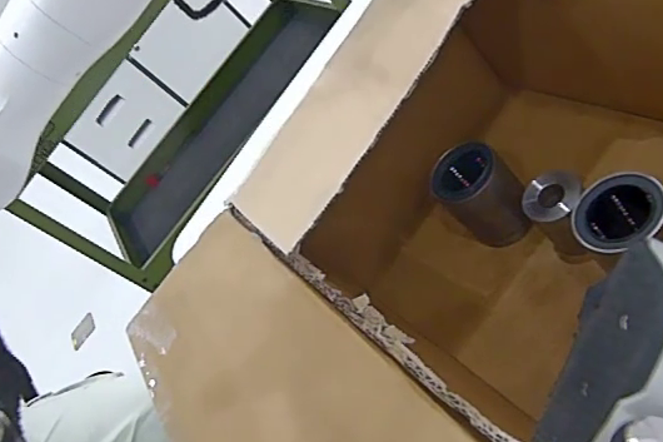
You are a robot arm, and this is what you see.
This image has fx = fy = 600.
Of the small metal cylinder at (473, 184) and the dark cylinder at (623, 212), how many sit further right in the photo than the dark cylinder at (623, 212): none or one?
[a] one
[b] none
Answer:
b
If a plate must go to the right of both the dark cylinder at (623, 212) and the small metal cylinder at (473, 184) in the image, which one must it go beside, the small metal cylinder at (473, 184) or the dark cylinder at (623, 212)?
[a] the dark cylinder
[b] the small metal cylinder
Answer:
a
